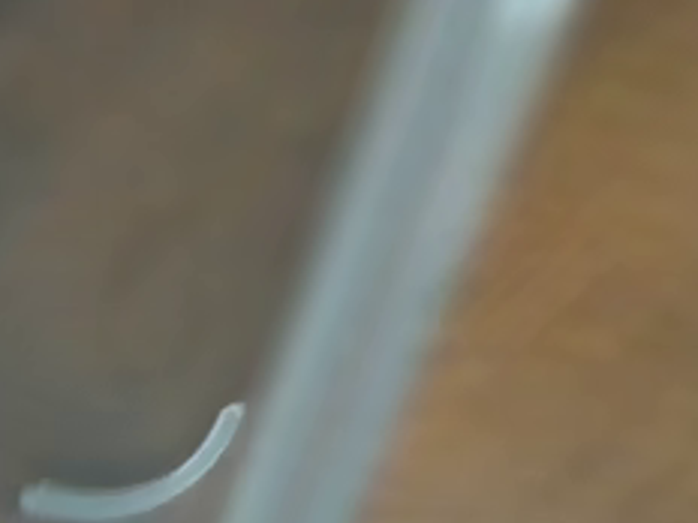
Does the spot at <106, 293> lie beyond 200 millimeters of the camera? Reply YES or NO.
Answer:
NO
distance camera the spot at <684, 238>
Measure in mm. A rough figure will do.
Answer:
133 millimeters
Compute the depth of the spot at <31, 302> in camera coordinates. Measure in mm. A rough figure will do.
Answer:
154 millimeters
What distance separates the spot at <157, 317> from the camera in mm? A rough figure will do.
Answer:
150 millimeters
